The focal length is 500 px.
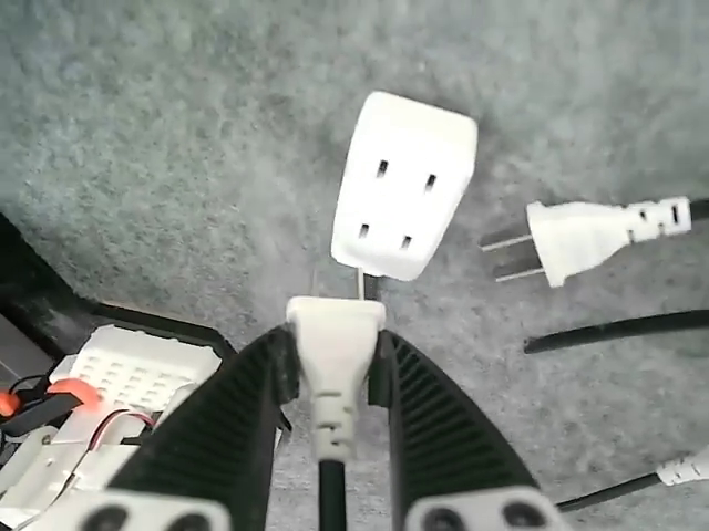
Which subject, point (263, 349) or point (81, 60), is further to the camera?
point (81, 60)

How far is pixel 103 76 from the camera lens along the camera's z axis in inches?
5.88

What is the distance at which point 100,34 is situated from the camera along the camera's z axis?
0.465ft

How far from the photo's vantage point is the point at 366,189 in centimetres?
13.5

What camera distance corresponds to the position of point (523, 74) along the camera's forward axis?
0.129m

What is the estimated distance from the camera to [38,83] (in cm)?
15.4

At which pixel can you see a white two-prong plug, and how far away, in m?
(336, 358), 0.132 m

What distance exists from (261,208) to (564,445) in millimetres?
161

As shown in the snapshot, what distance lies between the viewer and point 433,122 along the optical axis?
12.8 cm

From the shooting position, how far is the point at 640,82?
125 mm

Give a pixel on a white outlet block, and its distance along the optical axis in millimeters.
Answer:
[403, 184], 131 millimeters

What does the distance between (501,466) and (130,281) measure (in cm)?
16.6

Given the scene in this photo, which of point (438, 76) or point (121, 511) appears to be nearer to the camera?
point (121, 511)

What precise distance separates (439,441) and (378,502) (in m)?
0.200

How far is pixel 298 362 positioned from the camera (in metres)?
0.133

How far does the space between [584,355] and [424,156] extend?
0.345ft

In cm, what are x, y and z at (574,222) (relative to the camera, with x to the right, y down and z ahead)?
(5.9, -1.2, 14.1)

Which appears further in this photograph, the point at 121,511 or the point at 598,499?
the point at 598,499

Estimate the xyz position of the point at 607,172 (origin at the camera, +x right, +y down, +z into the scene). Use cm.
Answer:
(6.8, -2.6, 14.0)
